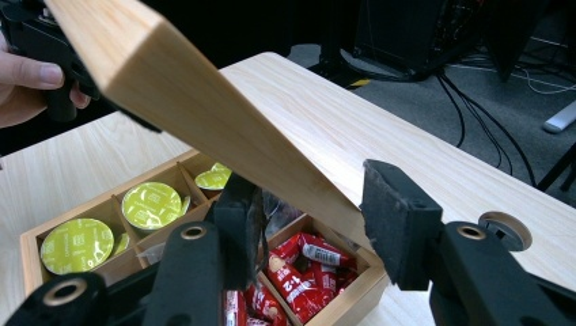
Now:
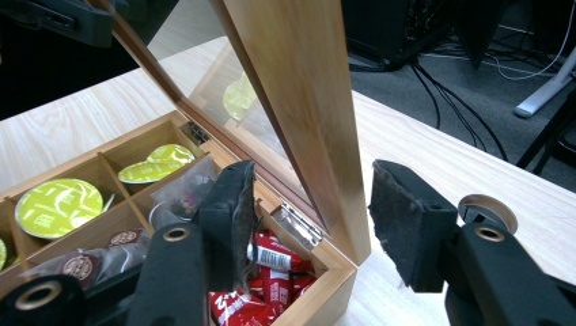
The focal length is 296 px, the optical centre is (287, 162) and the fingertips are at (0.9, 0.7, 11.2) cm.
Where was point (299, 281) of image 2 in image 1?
[343, 275]
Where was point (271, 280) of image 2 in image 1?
[322, 272]
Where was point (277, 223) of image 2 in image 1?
[326, 227]
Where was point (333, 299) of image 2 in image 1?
[373, 290]
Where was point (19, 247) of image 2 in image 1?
[129, 235]
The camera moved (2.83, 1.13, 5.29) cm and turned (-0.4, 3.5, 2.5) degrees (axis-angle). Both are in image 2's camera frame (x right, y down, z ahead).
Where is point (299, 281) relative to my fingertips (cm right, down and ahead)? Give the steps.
Match in image 1: (343, 275)
Lens distortion: small
Corrected for the turn = (343, 275) rotated by (0.4, -3.5, -2.5) degrees = (329, 269)
Parallax in x = 329 - 299 = 30 px
Pixels from centre = 329 - 287 = 42 px
Depth = (focal length · move right - pixels from centre · move ahead) / parallax = (296 · 2.83 - 42 · 5.29) / 30 = (837.68 - 222.18) / 30 = 615.5 / 30 = 20.5 cm
Right of the camera = (x - centre x) · depth / focal length = (299 - 287) · 20.5 / 296 = 0.8 cm
Down from the camera = (y - centre y) · depth / focal length = (281 - 162) · 20.5 / 296 = 8.2 cm
From the fingertips = (right, down, depth) - fingertips = (0.8, 8.2, 20.5) - (0.9, 0.7, 11.2) = (-0.1, 7.5, 9.3) cm
Is that point where the fingertips would close? no
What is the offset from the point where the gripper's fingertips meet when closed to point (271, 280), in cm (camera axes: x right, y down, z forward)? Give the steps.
Match in image 1: (322, 272)
Lens distortion: small
Corrected for the turn = (322, 272) rotated by (0.4, -3.5, -2.5) degrees = (308, 268)
Parallax in x = 308 - 271 = 37 px
Pixels from centre = 308 - 287 = 21 px
Depth = (focal length · move right - pixels from centre · move ahead) / parallax = (296 · 2.83 - 21 · 5.29) / 37 = (837.68 - 111.09) / 37 = 726.59 / 37 = 19.6 cm
Right of the camera = (x - centre x) · depth / focal length = (271 - 287) · 19.6 / 296 = -1.1 cm
Down from the camera = (y - centre y) · depth / focal length = (280 - 162) · 19.6 / 296 = 7.8 cm
From the fingertips = (right, down, depth) - fingertips = (-1.1, 7.8, 19.6) - (0.9, 0.7, 11.2) = (-2.0, 7.1, 8.4) cm
Is that point where the fingertips would close? no
